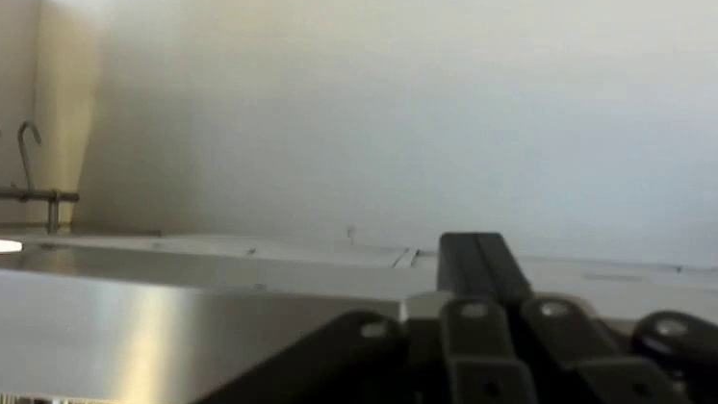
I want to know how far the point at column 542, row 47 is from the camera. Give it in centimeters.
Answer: The depth is 73.5 centimeters.
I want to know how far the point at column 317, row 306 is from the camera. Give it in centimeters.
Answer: The depth is 26.4 centimeters.
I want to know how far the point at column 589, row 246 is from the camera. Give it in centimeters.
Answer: The depth is 71.3 centimeters.
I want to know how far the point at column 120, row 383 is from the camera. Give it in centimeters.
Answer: The depth is 27.2 centimeters.
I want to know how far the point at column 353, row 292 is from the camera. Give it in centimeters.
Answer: The depth is 27.9 centimeters.
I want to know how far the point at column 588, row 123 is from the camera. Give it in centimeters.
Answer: The depth is 72.4 centimeters.
